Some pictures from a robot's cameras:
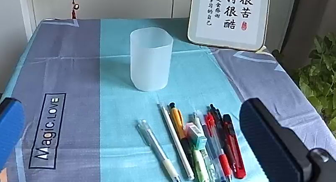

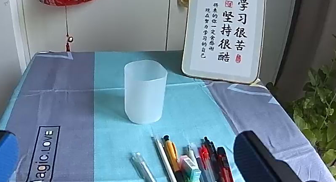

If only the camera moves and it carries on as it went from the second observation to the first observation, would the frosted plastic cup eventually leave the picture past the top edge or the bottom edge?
the top edge
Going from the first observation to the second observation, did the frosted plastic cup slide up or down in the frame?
down
